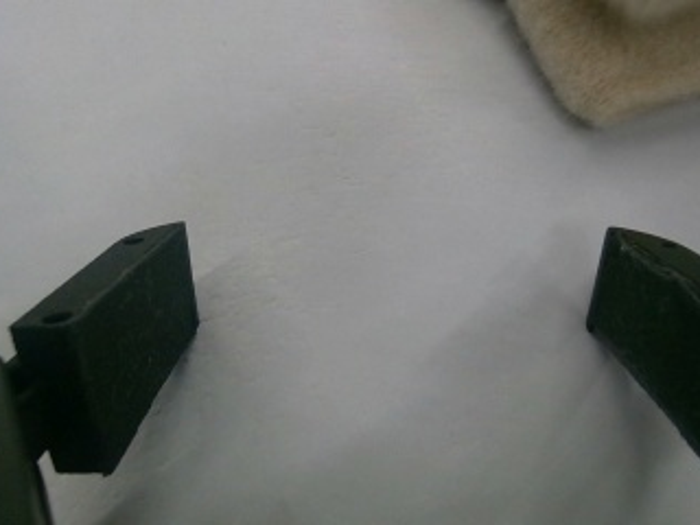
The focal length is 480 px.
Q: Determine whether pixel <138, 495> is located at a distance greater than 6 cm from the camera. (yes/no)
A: yes
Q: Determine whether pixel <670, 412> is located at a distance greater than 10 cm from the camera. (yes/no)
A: no
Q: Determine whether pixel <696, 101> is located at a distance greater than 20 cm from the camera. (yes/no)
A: no
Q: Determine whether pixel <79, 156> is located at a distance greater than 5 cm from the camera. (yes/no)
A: yes
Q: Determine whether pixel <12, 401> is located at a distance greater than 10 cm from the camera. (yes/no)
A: no
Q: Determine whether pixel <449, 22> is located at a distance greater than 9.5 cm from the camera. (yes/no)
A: yes
